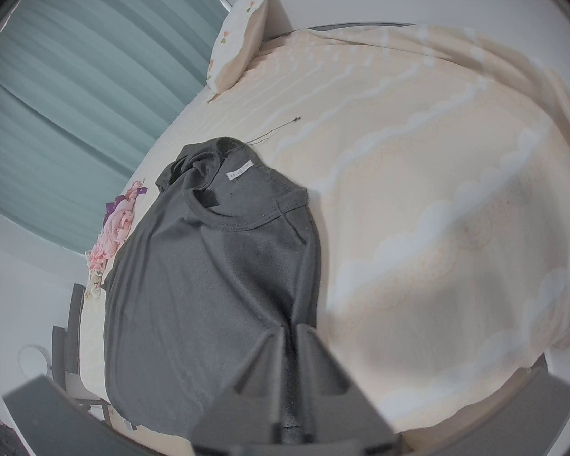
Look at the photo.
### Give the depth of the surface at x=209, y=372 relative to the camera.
11.1 cm.

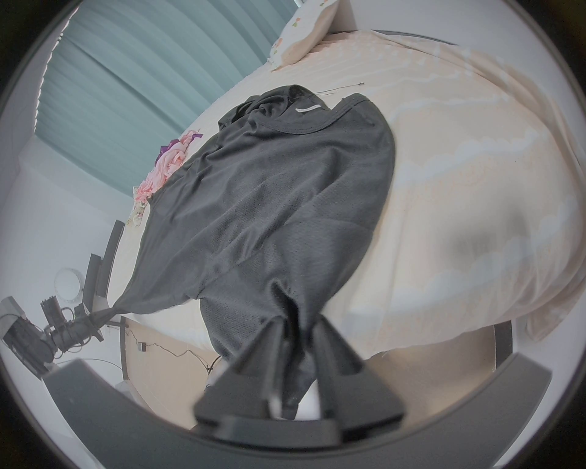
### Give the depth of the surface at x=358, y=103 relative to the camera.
12.0 cm.

